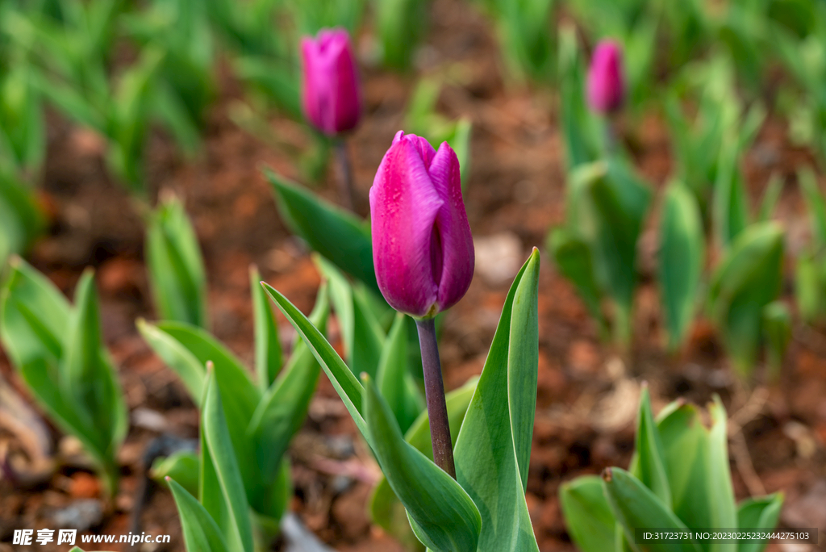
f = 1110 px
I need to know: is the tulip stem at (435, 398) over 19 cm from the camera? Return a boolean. True
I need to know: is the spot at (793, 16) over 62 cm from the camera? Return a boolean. True
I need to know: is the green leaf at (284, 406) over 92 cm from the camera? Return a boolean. False
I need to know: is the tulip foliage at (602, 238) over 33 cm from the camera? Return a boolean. True
